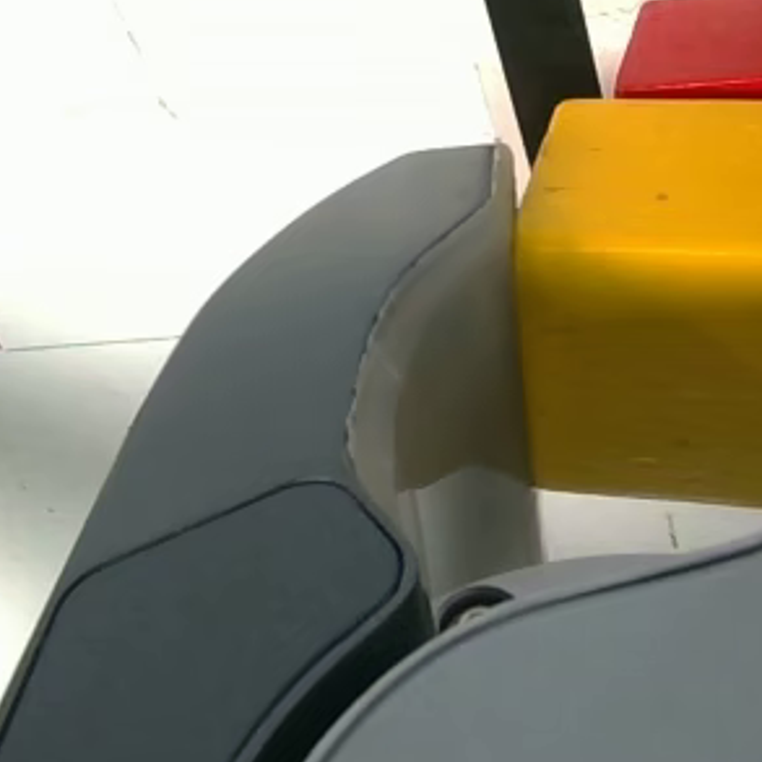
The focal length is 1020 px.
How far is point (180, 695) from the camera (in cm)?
6.2
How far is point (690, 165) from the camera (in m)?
0.123
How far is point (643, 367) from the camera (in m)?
0.113
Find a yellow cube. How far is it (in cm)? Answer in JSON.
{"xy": [693, 235], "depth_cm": 11.0}
